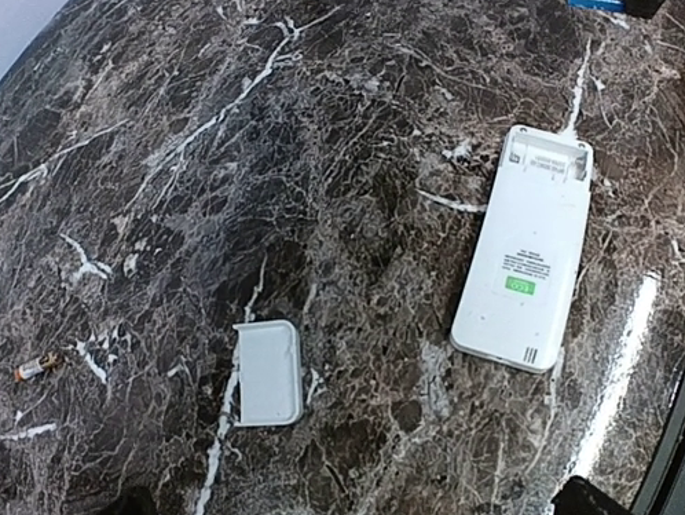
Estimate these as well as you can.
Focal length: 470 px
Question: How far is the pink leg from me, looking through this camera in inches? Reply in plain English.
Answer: I don't see a pink leg.

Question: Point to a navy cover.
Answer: No navy cover in view, so I can't say.

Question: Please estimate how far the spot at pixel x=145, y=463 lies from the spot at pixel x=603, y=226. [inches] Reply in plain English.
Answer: The vector from the spot at pixel x=145, y=463 to the spot at pixel x=603, y=226 has a length of 11.7 in.

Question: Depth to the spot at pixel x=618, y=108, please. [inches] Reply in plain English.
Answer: Seen from the camera, the spot at pixel x=618, y=108 lies at a depth of 10.4 in.

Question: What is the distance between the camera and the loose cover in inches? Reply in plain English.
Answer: By my estimate, the loose cover is 9.6 in from the camera.

